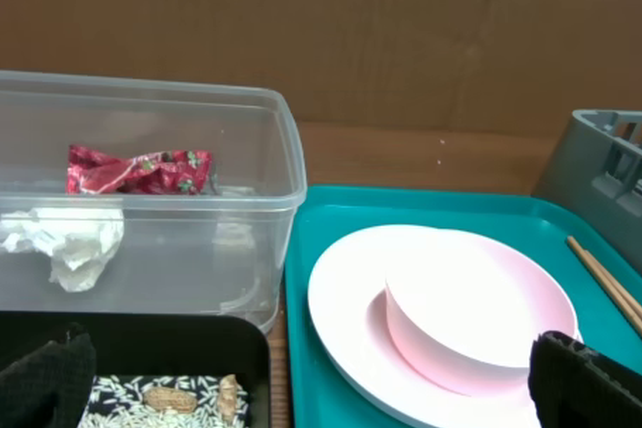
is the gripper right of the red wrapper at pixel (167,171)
yes
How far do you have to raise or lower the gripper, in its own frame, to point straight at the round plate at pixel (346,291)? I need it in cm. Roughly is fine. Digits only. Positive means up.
-14
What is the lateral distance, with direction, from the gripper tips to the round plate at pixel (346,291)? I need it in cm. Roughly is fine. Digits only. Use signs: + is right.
+2
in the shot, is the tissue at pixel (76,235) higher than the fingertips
yes
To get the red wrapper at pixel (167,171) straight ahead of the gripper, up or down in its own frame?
down
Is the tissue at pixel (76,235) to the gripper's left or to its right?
left
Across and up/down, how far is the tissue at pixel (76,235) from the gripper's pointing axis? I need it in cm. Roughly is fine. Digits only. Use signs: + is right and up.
-13, -6
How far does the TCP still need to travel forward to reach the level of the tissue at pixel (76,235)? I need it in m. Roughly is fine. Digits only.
0.14
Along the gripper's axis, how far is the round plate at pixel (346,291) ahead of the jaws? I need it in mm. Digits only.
190
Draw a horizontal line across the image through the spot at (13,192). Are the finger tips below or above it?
below
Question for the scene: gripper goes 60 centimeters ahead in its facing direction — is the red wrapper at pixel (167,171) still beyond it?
no
